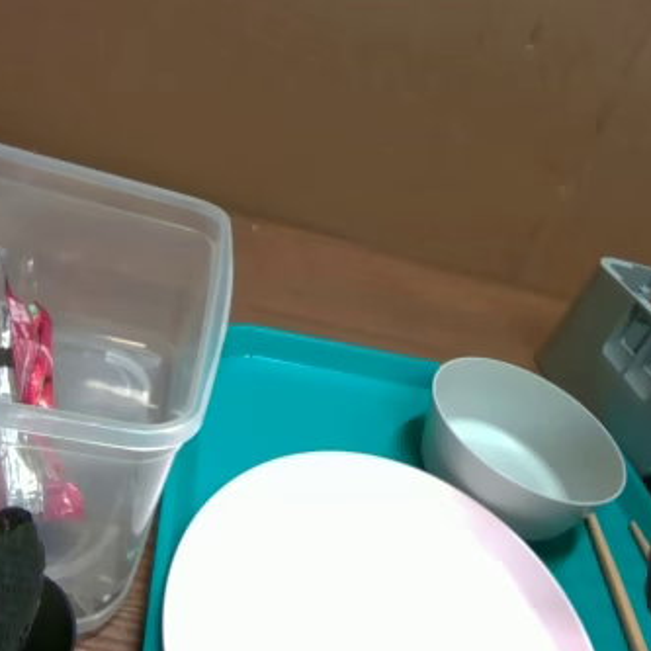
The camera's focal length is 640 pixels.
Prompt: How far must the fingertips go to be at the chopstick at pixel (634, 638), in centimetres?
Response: 29.0 cm

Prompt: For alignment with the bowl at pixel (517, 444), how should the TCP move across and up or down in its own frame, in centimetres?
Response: 11.0 cm right and 18.1 cm down

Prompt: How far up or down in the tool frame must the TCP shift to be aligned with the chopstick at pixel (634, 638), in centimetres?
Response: 20.8 cm down

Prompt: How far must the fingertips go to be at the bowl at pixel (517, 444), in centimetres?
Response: 33.8 cm

